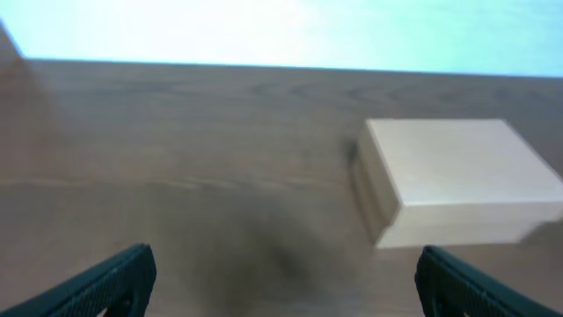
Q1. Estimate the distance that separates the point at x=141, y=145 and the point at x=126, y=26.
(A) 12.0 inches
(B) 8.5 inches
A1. (A)

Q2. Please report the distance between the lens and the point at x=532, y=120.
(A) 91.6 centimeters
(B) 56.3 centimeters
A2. (B)

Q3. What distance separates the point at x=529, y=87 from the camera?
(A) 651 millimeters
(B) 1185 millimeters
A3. (A)

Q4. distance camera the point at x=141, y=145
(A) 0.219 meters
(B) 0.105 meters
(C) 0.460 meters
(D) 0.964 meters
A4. (C)

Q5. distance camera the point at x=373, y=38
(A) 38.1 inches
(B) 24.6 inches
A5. (B)

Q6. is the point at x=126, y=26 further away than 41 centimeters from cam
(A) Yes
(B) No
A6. (A)

